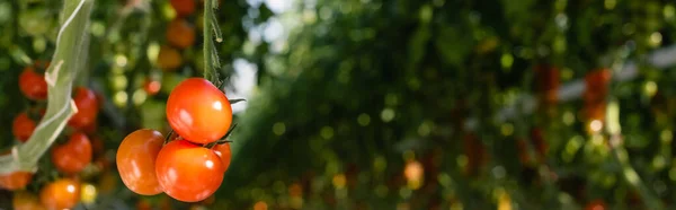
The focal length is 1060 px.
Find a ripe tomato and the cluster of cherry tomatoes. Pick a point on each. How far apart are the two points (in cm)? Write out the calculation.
Ripe tomato: at (188, 171), depth ≈ 62.5 cm
Cluster of cherry tomatoes: at (181, 148), depth ≈ 63.6 cm
Gap in the image plane ≈ 1.4 cm
Depth gap = 63.6 - 62.5 = 1.1 cm
Straight-line distance = √(gap in the image plane² + depth gap²) = √(1.4² + 1.1²) = 1.8 cm
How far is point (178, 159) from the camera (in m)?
0.628
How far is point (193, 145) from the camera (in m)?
0.644
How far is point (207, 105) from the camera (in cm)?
62.0
